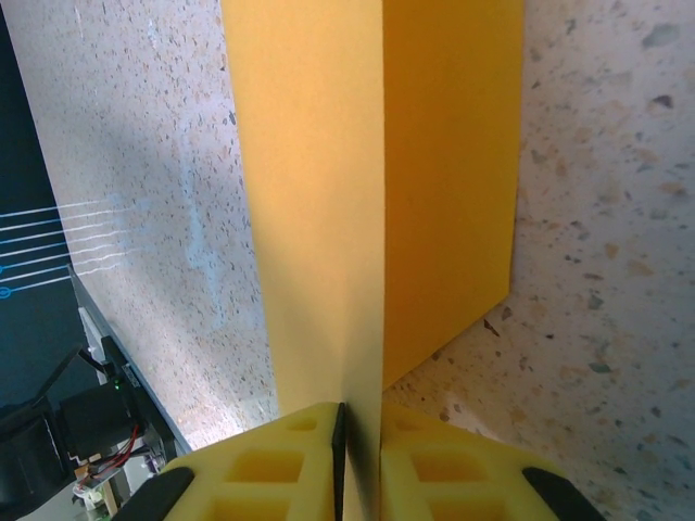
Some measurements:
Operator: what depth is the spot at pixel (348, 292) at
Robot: That's 8 cm.
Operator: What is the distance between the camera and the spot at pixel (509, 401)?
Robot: The depth is 9 cm.
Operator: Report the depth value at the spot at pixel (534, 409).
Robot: 8 cm or so.
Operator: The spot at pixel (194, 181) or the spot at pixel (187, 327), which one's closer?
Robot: Pretty sure it's the spot at pixel (194, 181).
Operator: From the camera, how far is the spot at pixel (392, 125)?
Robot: The camera is 6 cm from the spot at pixel (392, 125).
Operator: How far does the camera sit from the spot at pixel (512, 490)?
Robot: Approximately 6 cm.
